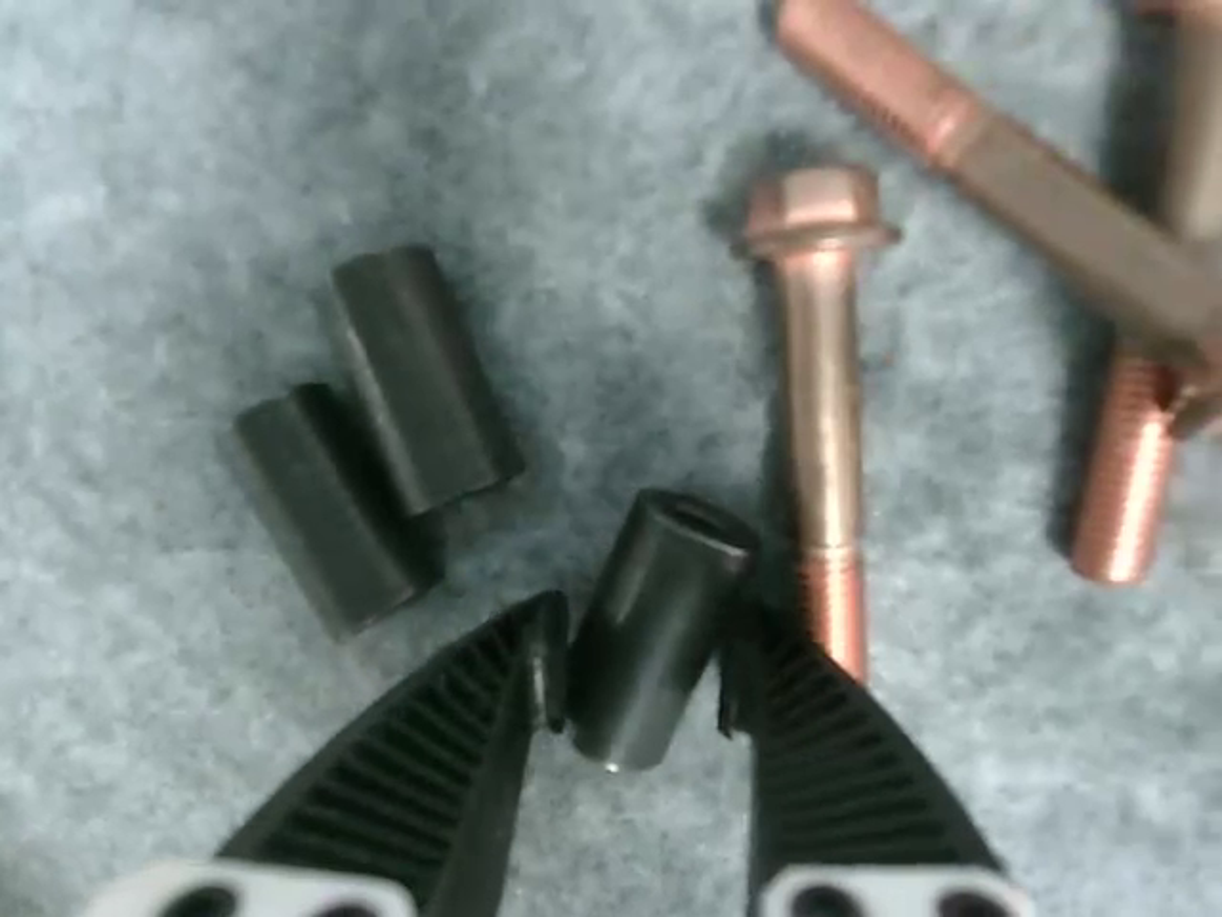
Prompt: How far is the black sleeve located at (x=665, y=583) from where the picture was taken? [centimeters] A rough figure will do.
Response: 11 cm

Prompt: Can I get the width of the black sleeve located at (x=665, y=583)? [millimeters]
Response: 17 mm

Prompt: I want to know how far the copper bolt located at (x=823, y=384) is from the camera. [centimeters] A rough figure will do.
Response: 10 cm

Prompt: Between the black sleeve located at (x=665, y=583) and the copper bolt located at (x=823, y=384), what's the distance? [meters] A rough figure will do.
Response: 0.03 m

